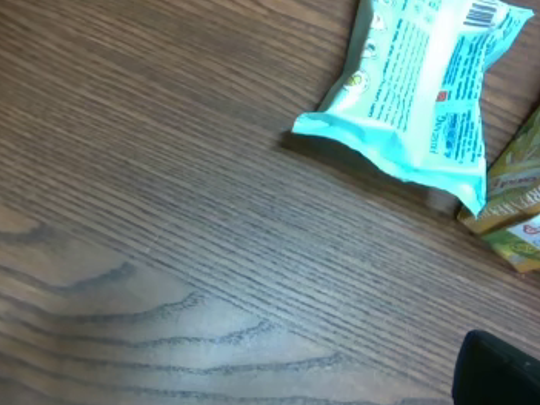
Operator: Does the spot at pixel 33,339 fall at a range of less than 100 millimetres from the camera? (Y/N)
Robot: N
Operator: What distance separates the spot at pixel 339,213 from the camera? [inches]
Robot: 9.2 inches
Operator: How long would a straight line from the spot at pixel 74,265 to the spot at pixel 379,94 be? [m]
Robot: 0.148 metres
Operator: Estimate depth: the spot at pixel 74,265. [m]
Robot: 0.196 metres
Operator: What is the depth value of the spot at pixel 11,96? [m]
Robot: 0.210 metres
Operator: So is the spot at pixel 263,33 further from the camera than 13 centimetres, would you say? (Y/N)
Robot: Y
